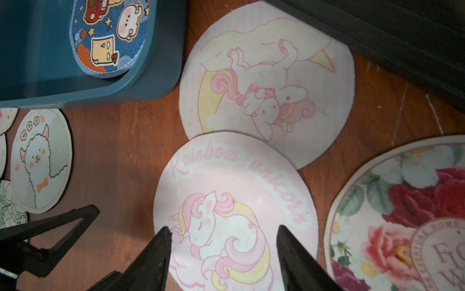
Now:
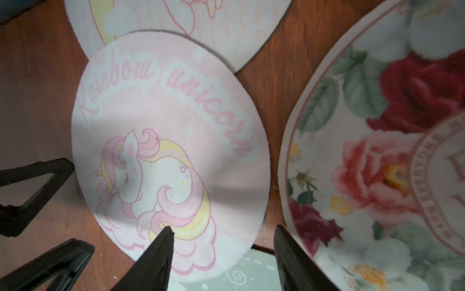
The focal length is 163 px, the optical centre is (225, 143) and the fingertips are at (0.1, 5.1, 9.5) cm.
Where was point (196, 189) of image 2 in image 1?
[259, 243]
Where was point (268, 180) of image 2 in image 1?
[316, 244]
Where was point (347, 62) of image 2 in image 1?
[368, 179]
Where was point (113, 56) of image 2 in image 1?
[210, 142]
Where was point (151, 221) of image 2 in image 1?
[216, 264]
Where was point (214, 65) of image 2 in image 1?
[284, 163]
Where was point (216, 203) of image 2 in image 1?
[275, 256]
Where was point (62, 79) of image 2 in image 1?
[160, 144]
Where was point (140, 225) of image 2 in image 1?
[204, 267]
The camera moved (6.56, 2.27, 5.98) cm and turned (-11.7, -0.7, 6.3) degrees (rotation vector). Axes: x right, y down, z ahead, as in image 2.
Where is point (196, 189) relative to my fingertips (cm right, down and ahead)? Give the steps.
Same point in image 1: (259, 243)
Lens distortion: small
With the camera's turn undone = (259, 243) rotated by (11.7, 0.7, -6.3) degrees = (266, 198)
Shift in x = 266 − 196 = 70 px
Pixels from centre = 266 − 225 = 41 px
Depth = (focal length × move right − pixels from centre × move ahead) / shift = (163 × 6.56 − 41 × 5.98) / 70 = (1069.28 − 245.18) / 70 = 824.1 / 70 = 11.8 cm
Right of the camera ≈ -2.1 cm
Down from the camera ≈ 3.1 cm
Offset = (right, down, depth) − fingertips = (-2.1, 3.1, 11.8) − (0.1, 5.1, 9.5) = (-2.2, -2.0, 2.3) cm
Between the fingers? no
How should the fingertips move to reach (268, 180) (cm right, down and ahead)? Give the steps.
Same point in image 1: (316, 244)
Lens distortion: small
With the camera's turn undone = (316, 244) rotated by (11.7, 0.7, -6.3) degrees = (318, 194)
Shift in x = 318 − 268 = 50 px
Pixels from centre = 318 − 225 = 93 px
Depth = (focal length × move right − pixels from centre × move ahead) / shift = (163 × 6.56 − 93 × 5.98) / 50 = (1069.28 − 556.14) / 50 = 513.14 / 50 = 10.3 cm
Right of the camera = (x − centre x) × depth / focal length = (268 − 225) × 10.3 / 163 = 2.7 cm
Down from the camera = (y − centre y) × depth / focal length = (180 − 143) × 10.3 / 163 = 2.3 cm
Offset = (right, down, depth) − fingertips = (2.7, 2.3, 10.3) − (0.1, 5.1, 9.5) = (2.6, -2.8, 0.8) cm
Between the fingers? no
